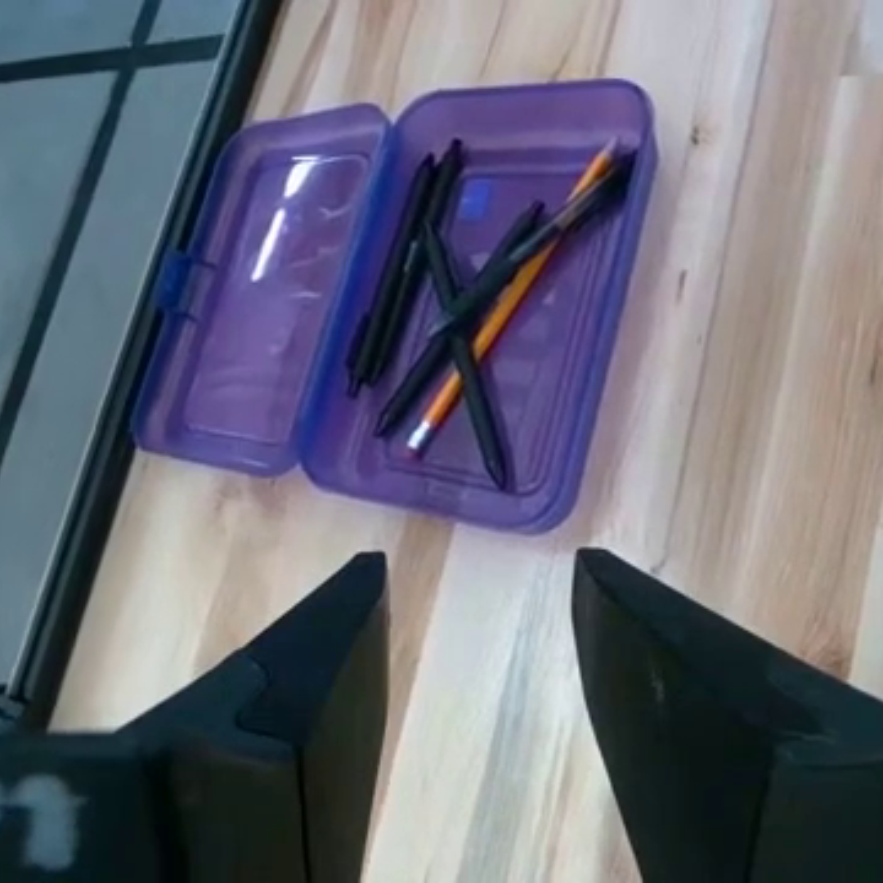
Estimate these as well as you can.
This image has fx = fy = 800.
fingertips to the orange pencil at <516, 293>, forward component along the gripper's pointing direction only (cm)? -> 29.7
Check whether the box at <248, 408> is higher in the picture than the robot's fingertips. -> yes
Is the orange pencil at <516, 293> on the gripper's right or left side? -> right
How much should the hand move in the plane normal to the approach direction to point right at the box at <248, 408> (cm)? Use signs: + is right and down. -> (-10.7, 7.9)
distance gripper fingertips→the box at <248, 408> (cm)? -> 36.7
